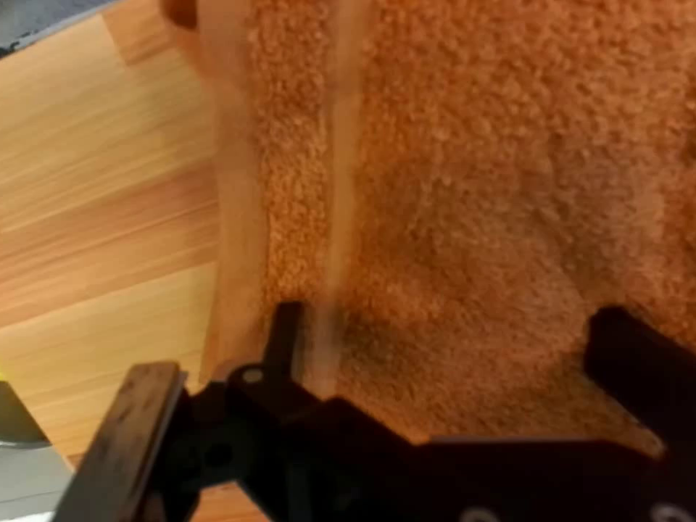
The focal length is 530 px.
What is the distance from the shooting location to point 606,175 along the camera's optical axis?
0.434 ft

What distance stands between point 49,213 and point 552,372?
0.164 metres

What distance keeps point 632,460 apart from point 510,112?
8.3 cm

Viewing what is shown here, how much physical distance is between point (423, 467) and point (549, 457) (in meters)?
0.025

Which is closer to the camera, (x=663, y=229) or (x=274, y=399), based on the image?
(x=274, y=399)

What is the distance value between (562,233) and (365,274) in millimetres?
55

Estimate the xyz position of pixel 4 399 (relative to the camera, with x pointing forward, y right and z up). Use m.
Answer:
(0.302, -0.191, -0.077)

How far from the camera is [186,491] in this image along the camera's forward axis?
102 millimetres

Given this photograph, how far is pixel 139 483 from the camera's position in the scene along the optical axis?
0.272 ft

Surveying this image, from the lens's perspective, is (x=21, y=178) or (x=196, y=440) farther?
(x=21, y=178)

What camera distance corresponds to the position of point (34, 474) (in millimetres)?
271

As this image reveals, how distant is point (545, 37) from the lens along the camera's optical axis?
0.411ft

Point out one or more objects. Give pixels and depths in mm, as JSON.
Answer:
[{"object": "wooden desk", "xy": [86, 196], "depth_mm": 168}]

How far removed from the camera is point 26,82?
0.157 metres

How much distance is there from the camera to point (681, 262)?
138mm

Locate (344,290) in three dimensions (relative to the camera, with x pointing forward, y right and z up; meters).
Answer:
(0.156, -0.001, -0.009)

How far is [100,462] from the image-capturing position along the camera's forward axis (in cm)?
8.6

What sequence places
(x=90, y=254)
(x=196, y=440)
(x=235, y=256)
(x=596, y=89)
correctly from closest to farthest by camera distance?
(x=196, y=440) → (x=596, y=89) → (x=235, y=256) → (x=90, y=254)
